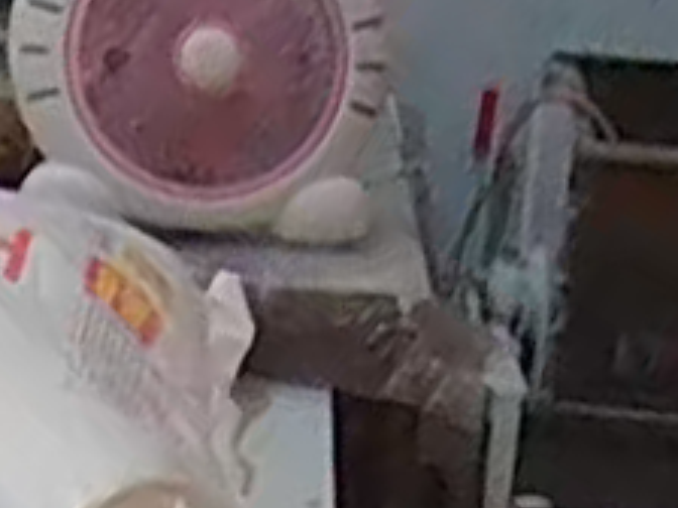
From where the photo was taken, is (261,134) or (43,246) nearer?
(43,246)

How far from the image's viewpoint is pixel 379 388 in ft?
3.897

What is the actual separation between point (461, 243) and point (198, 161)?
4.700ft

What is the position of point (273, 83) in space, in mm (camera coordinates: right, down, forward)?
(-46, -121, 1273)

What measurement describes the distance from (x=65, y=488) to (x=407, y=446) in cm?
52.7

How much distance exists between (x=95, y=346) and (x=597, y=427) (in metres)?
1.390

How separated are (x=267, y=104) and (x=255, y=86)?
1.7 centimetres

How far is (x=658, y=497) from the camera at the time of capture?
6.900 ft

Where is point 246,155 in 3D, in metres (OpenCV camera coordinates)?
(-0.067, -0.071, 1.293)

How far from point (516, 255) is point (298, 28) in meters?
1.218

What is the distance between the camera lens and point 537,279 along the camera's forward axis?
244.2 cm

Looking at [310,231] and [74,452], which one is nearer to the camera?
[74,452]

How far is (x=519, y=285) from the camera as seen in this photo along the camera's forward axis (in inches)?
97.64

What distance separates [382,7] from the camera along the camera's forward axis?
130.8 centimetres

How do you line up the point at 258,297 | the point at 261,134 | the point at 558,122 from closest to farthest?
the point at 258,297 → the point at 261,134 → the point at 558,122

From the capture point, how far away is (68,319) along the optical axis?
2.831 feet

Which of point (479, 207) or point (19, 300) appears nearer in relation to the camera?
point (19, 300)

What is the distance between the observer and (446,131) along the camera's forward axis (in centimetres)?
281.1

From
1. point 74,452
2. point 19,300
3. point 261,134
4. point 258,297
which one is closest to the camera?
point 74,452

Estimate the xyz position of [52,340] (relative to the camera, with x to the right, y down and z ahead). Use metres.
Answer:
(-0.133, 0.040, 0.832)

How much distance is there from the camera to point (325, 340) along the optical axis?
1166 mm

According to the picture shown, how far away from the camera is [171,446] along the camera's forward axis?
2.599 feet

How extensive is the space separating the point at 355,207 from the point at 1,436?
581 millimetres
